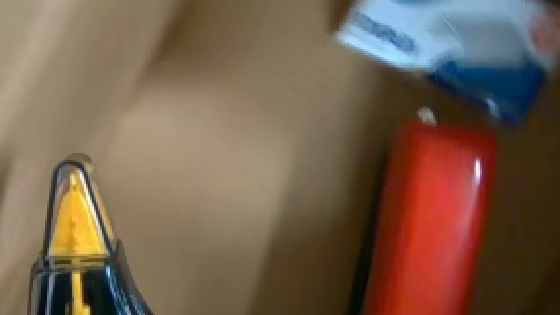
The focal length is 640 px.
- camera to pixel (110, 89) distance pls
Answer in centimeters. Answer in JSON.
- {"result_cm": 18.6}
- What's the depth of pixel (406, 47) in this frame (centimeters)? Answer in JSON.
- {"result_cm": 17.3}
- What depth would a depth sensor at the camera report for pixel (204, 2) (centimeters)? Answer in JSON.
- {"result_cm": 18.6}
